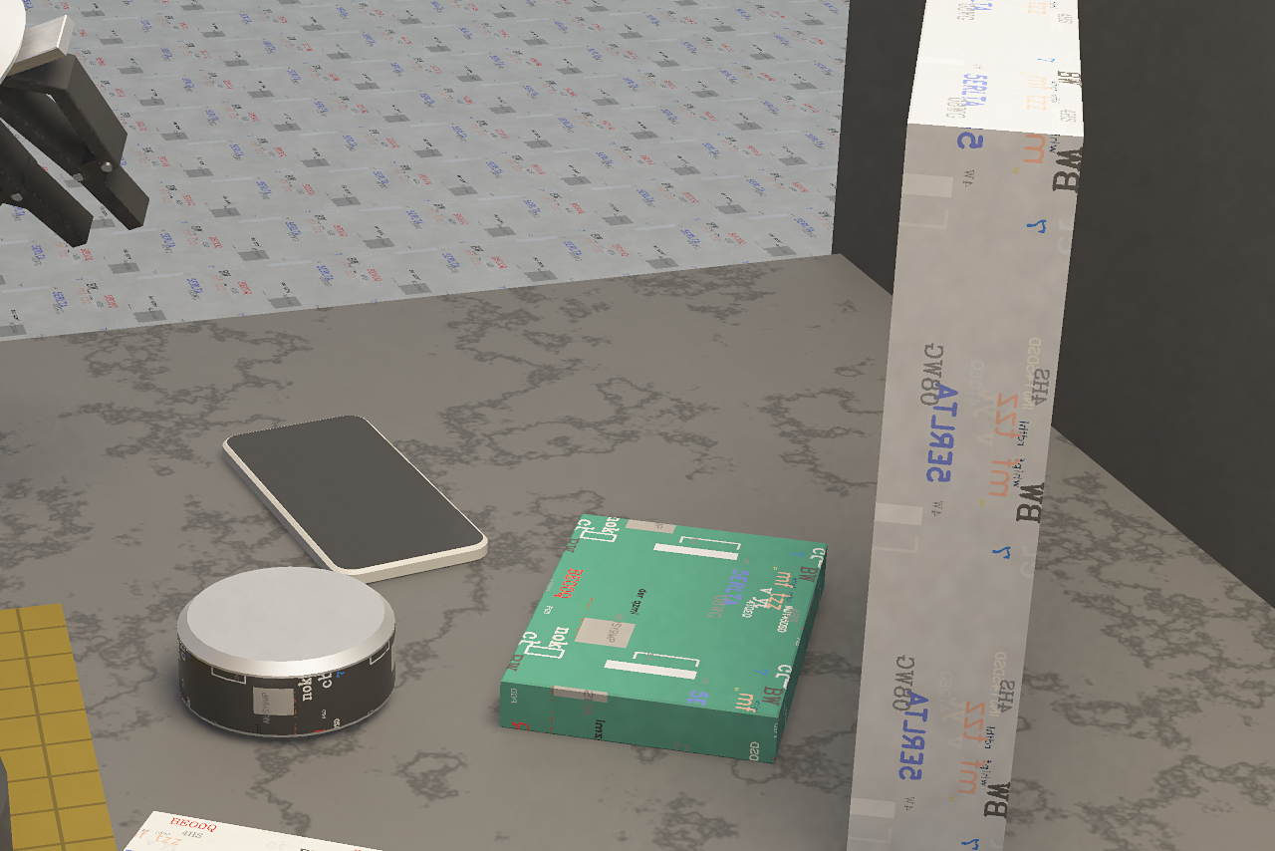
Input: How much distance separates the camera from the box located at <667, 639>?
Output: 103.1 centimetres
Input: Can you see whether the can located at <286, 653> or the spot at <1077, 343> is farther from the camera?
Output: The spot at <1077, 343>
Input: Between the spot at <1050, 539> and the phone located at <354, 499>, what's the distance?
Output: 31.6 centimetres
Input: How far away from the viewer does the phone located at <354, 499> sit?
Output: 116.4 centimetres
